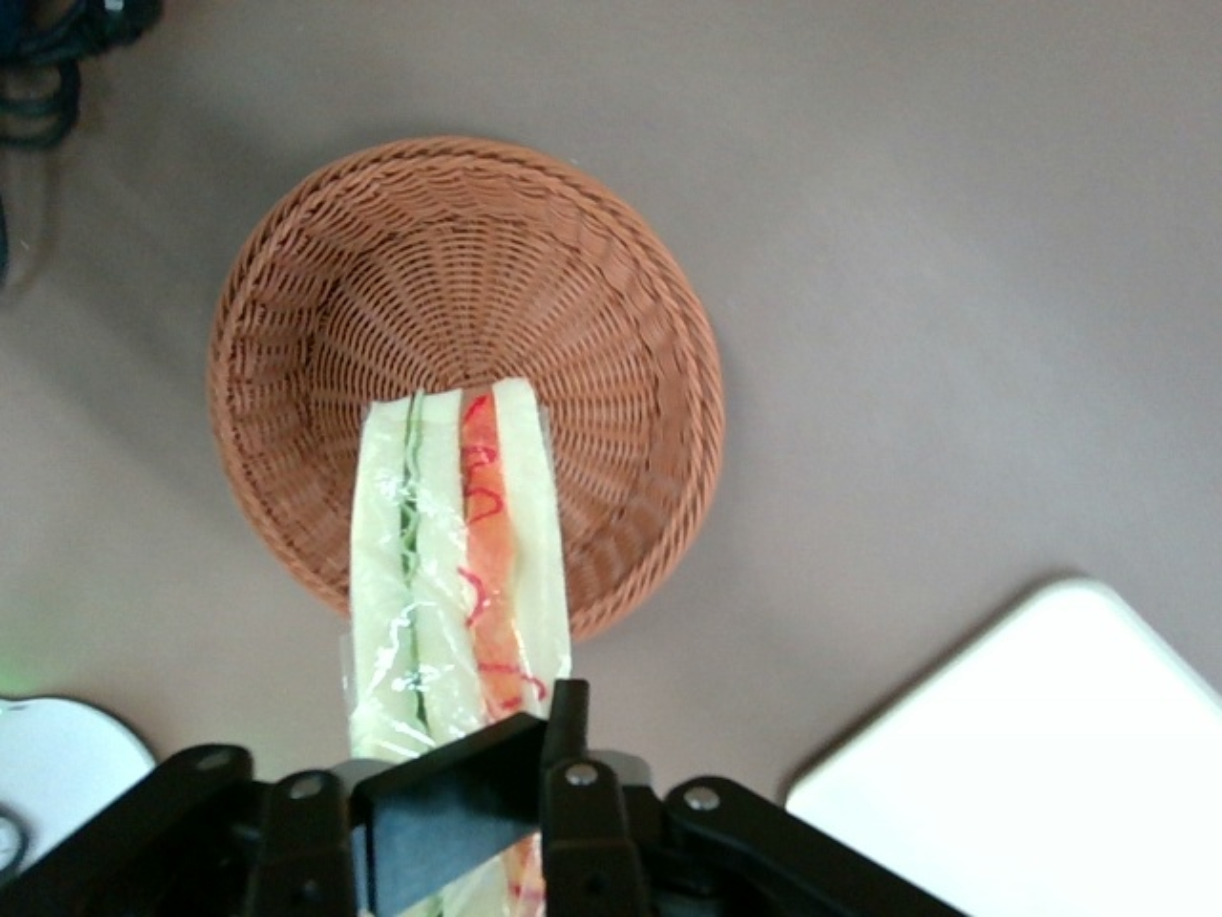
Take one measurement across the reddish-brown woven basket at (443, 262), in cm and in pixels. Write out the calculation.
True span ~ 28.5 cm
Opposite edges: (211, 355), (722, 409)
Span in the image = sqrt((722 - 211)**2 + (409 - 355)**2) = 514 px
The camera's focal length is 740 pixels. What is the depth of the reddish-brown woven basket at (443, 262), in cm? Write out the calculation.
Distance from the camera = focal length * true span / span in the image = 740 * 28.5 / 514 = 41.0 cm
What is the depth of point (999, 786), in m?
0.495
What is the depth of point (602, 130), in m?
0.413
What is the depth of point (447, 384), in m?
0.445
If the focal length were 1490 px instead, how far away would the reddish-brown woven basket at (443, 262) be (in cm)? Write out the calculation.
Distance from the camera = focal length * true span / span in the image = 1490 * 28.5 / 514 = 82.6 cm
